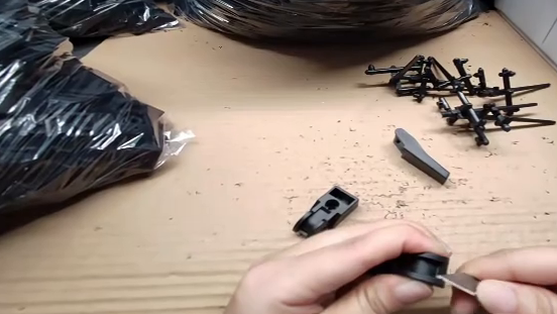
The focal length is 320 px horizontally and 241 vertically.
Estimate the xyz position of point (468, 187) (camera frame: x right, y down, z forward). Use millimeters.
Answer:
(124, 29, 197)

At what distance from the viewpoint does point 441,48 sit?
30.2 cm

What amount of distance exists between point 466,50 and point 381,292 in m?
0.316

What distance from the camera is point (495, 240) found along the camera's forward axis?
0.571 ft

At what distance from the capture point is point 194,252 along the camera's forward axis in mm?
208

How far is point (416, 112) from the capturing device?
0.811 feet

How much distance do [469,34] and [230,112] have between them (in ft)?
0.980

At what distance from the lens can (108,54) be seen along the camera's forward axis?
1.210ft

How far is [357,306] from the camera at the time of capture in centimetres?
13.0

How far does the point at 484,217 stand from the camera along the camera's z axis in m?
0.182

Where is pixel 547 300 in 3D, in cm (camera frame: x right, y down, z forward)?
(9.6, 6.9, 10.8)

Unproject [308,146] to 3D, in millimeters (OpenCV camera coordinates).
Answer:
(23, -11, 244)

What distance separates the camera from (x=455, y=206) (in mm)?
190

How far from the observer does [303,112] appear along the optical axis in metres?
0.267
